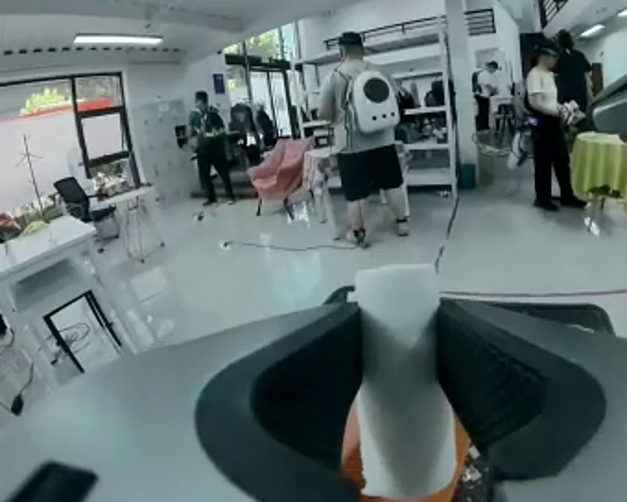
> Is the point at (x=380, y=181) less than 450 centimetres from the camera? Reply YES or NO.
YES
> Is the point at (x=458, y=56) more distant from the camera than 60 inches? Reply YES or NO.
YES
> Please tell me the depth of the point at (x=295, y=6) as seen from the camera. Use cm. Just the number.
299.9
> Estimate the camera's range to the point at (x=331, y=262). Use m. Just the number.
2.262
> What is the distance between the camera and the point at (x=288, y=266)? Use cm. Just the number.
236.2
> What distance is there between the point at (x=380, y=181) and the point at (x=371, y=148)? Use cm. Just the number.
28.5
